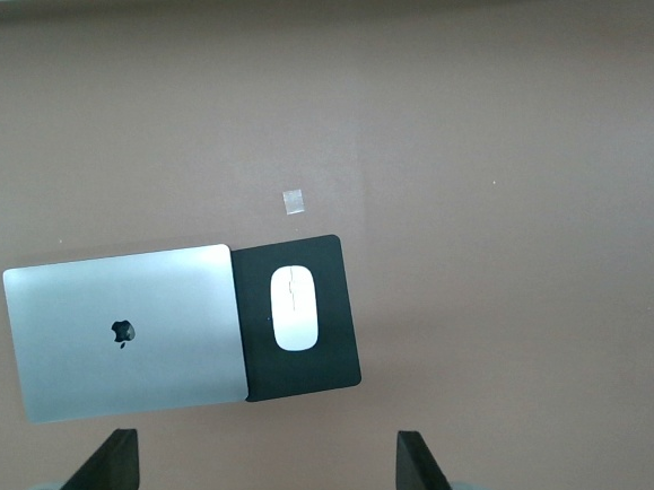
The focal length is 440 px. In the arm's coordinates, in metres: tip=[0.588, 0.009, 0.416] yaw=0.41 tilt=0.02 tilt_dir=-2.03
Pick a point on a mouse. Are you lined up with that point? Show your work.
Mouse: at (294, 304)
Going straight down, the gripper lands at: (293, 291)
Gap right in the image: about 0.001 m
Gap up in the image: about -0.017 m
Image right, in the arm's axes = (cos(yaw), sin(yaw)) = (cos(0.41), sin(0.41)) = (0.917, 0.399)
Image up, in the arm's axes = (-sin(yaw), cos(yaw)) = (-0.399, 0.917)
Move = gap right * image right + gap up * image up = 0.001 * (0.917, 0.399) + (-0.017) * (-0.399, 0.917) = (0.008, -0.015) m
Goal = tip + move = (0.588, 0.009) + (0.008, -0.015) = (0.596, -0.006) m
Distance to move = sqrt(0.008^2 + (-0.015)^2) = 0.017 m
Lined up (within 0.02 m)? 0.017 < 0.02, so yes
